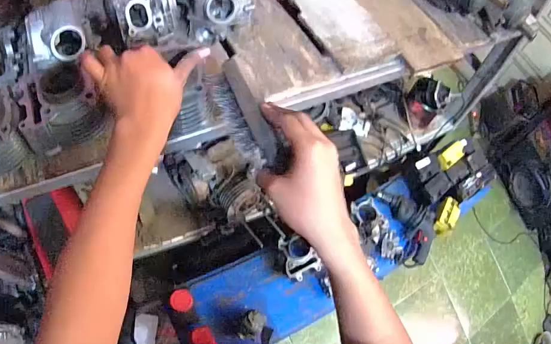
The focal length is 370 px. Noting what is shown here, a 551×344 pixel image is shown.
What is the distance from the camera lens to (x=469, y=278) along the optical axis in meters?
1.682

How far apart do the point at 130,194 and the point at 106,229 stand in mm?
45

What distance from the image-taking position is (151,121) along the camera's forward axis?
37.6cm

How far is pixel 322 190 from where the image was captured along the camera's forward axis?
366mm

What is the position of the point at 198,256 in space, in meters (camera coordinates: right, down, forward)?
(-0.286, 0.331, 1.388)

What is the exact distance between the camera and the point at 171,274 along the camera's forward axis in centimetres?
135.7

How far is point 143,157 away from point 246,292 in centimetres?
74.4

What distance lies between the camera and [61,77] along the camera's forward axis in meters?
0.445

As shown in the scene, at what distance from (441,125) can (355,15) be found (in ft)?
2.598

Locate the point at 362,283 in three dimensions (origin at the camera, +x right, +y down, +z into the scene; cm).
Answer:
(9.1, 11.3, 35.9)

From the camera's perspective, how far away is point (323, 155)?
1.215 feet

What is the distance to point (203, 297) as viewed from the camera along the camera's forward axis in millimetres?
975

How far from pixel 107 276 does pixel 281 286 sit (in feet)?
2.587

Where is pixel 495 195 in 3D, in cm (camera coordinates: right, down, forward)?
(129.1, 16.0, 187.7)

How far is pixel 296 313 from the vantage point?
3.434 ft

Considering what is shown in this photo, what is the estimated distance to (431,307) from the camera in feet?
4.977
